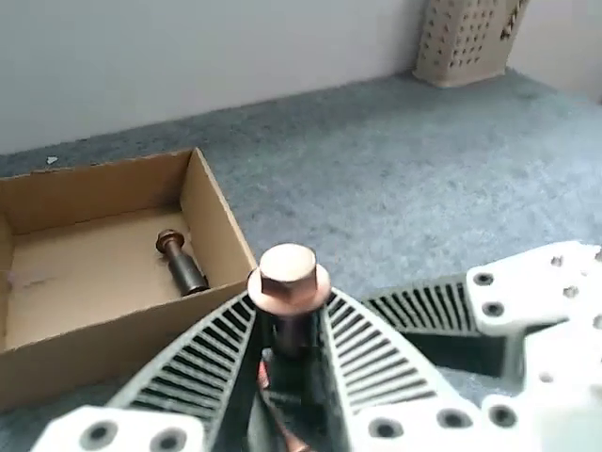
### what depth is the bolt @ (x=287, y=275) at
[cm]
10 cm

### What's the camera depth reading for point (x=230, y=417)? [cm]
9 cm

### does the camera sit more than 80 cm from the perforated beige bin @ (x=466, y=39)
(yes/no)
No

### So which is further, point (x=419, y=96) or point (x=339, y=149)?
Point (x=419, y=96)

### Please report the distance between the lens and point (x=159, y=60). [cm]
43 cm

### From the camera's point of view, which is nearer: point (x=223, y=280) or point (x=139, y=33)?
Point (x=223, y=280)

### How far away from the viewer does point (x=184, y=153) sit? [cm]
34 cm

